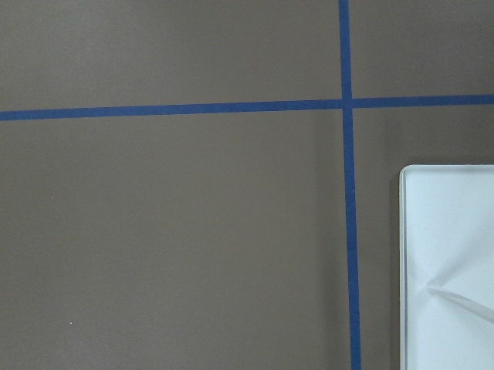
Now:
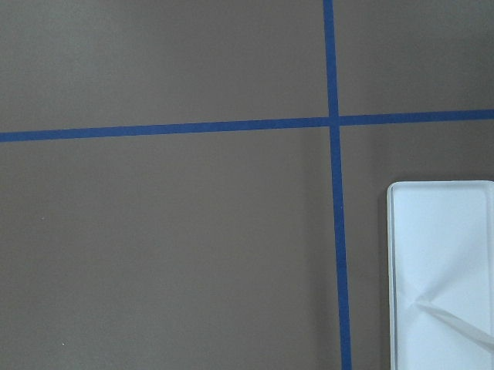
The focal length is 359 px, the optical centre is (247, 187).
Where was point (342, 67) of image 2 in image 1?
[356, 49]
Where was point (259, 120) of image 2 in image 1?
[272, 102]
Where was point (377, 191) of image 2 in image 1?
[390, 175]
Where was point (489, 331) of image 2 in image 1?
out of view
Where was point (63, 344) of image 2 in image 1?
[71, 323]
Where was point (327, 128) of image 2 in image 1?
[340, 110]
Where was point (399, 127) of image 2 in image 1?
[412, 110]
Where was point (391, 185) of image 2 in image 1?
[404, 168]
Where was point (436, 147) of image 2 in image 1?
[449, 131]
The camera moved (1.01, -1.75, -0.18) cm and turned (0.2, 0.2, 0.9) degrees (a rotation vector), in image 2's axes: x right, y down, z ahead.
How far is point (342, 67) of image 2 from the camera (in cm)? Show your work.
Same point in image 1: (356, 49)
Lens distortion: small
Without the rotation = (356, 49) rotated by (-0.2, -0.2, -0.9) degrees = (352, 49)
Parallax in y = 49 - 67 = -18 px
Pixels from centre = 49 - 187 = -138 px
Depth = (focal length * move down - pixels from centre * move ahead) / parallax = (359 * (-1.75) - (-138) * (-0.18)) / (-18) = (-628.25 - 24.84) / (-18) = -653.09 / (-18) = 36.3 cm
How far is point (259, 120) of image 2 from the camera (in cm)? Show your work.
Same point in image 1: (272, 102)
Lens distortion: small
Without the rotation = (272, 102) rotated by (-0.2, -0.2, -0.9) degrees = (269, 103)
Parallax in y = 103 - 120 = -17 px
Pixels from centre = 103 - 187 = -84 px
Depth = (focal length * move down - pixels from centre * move ahead) / parallax = (359 * (-1.75) - (-84) * (-0.18)) / (-17) = (-628.25 - 15.12) / (-17) = -643.37 / (-17) = 37.8 cm
